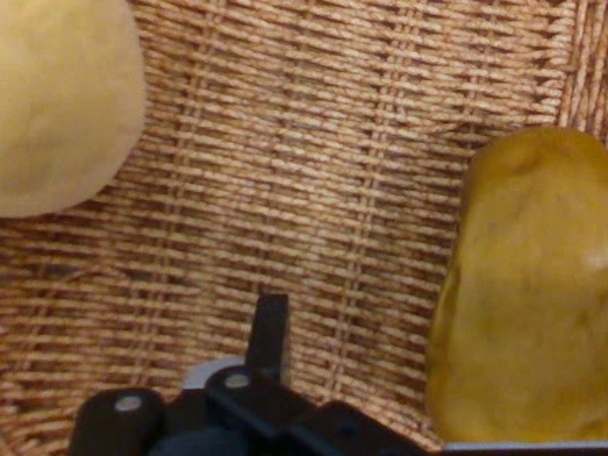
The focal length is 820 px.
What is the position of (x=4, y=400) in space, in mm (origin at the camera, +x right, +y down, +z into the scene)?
(-86, 50, 244)

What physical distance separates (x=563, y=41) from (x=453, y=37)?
0.114 ft

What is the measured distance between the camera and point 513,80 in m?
0.26

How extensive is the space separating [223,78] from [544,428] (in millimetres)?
138

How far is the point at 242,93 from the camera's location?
25.5 centimetres

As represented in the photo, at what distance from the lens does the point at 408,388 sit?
0.813 feet

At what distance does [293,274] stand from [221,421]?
11.7cm

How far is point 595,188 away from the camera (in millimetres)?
203

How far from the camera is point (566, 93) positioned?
0.26 meters

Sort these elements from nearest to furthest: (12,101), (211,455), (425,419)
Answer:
(211,455)
(12,101)
(425,419)

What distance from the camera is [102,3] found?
20.2cm

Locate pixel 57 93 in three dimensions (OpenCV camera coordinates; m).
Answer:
(-0.057, -0.032, 0.196)

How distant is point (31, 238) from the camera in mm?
250

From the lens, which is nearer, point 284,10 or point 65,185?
point 65,185

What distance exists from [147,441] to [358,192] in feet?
0.46

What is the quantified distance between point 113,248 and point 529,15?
148 millimetres

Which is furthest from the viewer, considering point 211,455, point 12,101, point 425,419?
point 425,419

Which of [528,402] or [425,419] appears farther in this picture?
[425,419]

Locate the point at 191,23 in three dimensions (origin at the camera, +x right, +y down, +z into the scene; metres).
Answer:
(-0.035, -0.063, 0.256)

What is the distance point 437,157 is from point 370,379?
7.1cm

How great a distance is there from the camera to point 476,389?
20.3 centimetres

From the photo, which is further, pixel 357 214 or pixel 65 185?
pixel 357 214

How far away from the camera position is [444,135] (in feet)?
0.84
